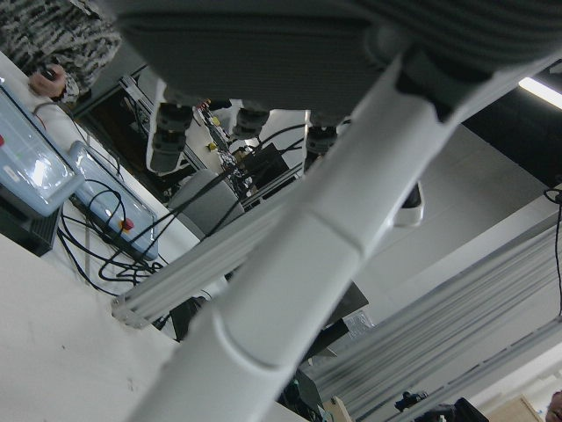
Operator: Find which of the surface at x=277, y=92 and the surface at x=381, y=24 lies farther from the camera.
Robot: the surface at x=277, y=92
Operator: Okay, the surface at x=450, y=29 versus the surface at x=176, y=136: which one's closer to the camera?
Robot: the surface at x=450, y=29
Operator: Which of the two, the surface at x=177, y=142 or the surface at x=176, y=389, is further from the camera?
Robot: the surface at x=177, y=142
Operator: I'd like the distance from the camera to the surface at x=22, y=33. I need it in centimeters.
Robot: roughly 113.2 centimetres
